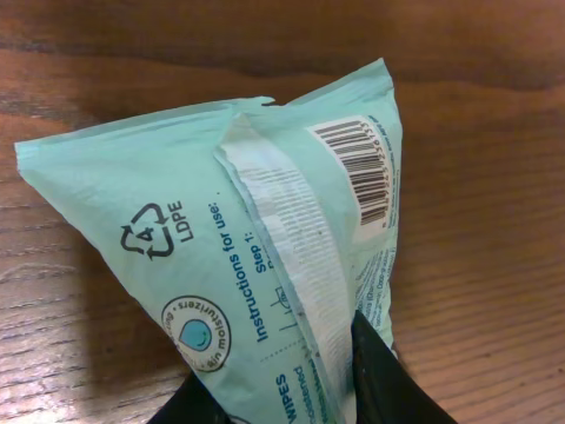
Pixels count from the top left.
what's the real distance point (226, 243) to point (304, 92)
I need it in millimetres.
59 mm.

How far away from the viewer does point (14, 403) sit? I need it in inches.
3.6 in.

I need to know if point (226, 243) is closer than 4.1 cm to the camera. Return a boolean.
False

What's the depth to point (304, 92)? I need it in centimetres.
11.0 cm.

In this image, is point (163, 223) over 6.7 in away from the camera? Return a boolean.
False

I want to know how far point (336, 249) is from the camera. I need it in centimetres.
8.0 cm.

